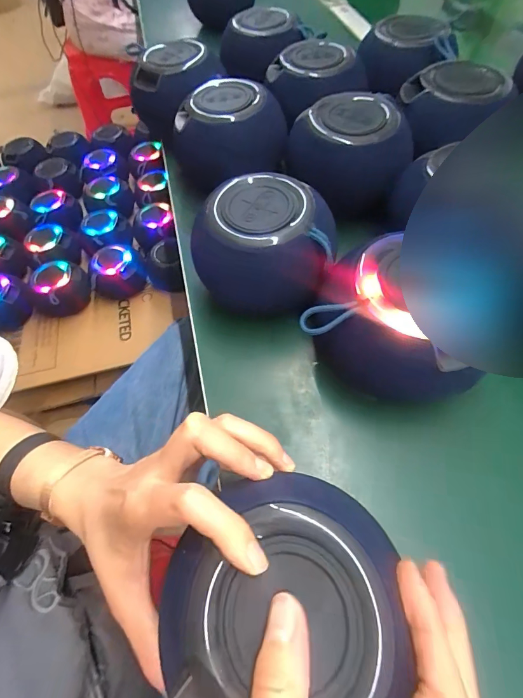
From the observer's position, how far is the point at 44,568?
0.318 meters

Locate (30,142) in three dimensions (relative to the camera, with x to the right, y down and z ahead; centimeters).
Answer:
(-73.3, -65.7, 107.7)

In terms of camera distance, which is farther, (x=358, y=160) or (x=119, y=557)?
(x=358, y=160)

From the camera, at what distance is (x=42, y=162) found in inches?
39.42

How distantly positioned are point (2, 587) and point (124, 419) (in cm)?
25.6

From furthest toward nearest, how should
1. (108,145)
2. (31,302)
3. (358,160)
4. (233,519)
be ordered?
1. (108,145)
2. (31,302)
3. (358,160)
4. (233,519)

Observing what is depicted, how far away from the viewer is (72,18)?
118.8cm

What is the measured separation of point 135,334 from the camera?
2.778 feet

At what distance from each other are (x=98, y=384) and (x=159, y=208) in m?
0.455

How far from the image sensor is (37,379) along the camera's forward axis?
2.582 feet

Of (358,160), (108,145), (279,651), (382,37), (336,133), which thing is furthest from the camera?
(108,145)

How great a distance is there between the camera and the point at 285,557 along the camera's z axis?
192 millimetres

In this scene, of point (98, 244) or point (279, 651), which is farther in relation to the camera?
point (98, 244)

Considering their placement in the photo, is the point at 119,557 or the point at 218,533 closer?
the point at 218,533

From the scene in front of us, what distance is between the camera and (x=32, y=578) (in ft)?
1.029

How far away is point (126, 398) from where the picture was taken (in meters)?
0.553

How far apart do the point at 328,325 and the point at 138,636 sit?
216 millimetres

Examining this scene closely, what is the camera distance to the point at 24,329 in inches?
31.74

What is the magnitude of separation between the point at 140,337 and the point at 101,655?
597 millimetres

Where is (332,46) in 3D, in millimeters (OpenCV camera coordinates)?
(88, -383, 432)

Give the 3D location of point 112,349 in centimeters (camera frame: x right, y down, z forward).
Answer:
(-34.0, -0.5, 83.0)

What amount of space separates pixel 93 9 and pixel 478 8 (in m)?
1.256

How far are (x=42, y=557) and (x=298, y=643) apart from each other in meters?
0.258
